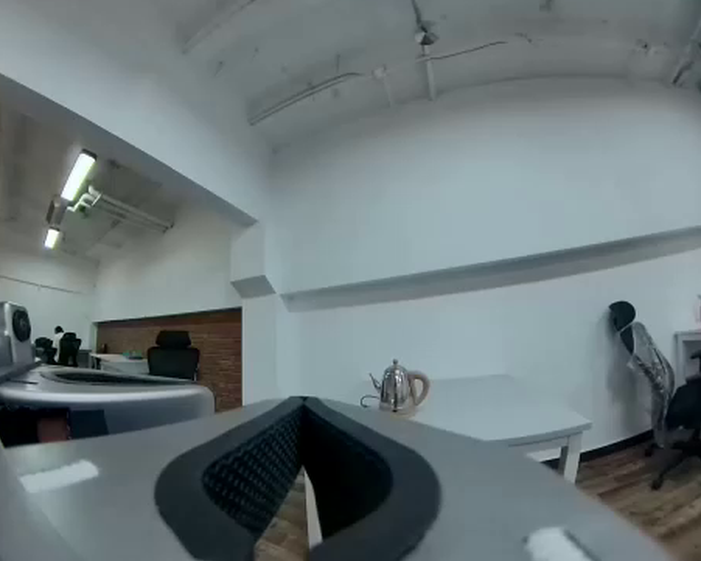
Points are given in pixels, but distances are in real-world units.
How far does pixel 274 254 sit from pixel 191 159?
0.978 m

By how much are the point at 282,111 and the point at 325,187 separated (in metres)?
0.875

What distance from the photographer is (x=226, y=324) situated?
2231 millimetres

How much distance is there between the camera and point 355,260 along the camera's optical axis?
1728 millimetres

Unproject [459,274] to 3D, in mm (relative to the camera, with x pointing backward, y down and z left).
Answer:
(-1618, -44, -766)

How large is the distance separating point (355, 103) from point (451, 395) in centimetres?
238.3

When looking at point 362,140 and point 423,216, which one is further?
point 362,140

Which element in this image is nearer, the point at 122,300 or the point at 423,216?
the point at 423,216

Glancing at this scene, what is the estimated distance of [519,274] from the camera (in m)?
1.481

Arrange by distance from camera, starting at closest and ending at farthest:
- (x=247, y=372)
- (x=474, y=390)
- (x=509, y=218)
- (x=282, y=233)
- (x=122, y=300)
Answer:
(x=474, y=390)
(x=509, y=218)
(x=247, y=372)
(x=282, y=233)
(x=122, y=300)

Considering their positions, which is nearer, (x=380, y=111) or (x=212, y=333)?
(x=380, y=111)

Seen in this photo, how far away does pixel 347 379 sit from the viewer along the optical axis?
1.723 m

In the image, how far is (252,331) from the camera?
185.8 cm

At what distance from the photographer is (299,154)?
214.9cm

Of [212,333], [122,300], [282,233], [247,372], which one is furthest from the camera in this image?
[122,300]

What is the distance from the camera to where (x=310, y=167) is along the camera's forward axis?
6.767 ft

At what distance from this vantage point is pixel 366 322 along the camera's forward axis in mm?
1766

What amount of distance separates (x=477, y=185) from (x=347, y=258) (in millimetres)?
1082

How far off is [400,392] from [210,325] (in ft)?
7.302

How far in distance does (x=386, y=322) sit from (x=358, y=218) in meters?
0.813

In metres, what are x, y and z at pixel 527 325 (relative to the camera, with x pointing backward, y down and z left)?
(-1.409, 0.291, -1.191)

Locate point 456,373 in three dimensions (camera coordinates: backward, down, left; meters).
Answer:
(-1.505, 0.624, -0.729)

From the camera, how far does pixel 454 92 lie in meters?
1.738
